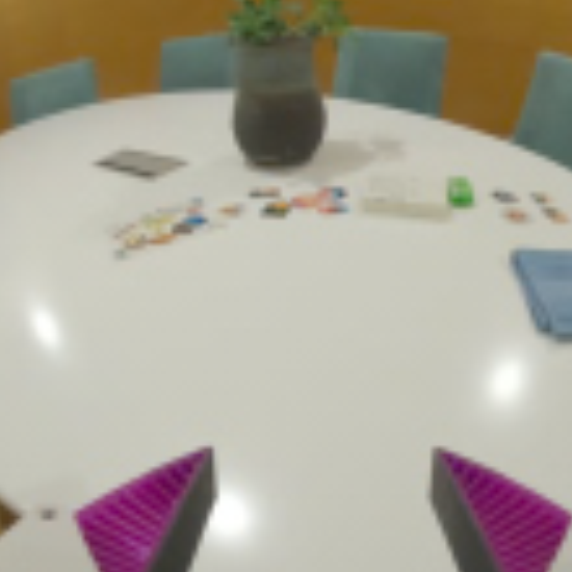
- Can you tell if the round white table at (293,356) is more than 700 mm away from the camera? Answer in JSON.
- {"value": false}
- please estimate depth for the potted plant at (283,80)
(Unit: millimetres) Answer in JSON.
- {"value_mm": 846}
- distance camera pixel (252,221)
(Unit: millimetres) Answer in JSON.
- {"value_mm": 787}
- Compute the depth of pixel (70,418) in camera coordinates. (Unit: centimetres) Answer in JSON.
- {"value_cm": 45.5}
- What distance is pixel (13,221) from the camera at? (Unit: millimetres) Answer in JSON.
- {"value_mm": 917}
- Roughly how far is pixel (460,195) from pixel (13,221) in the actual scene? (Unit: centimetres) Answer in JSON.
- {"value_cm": 96.7}
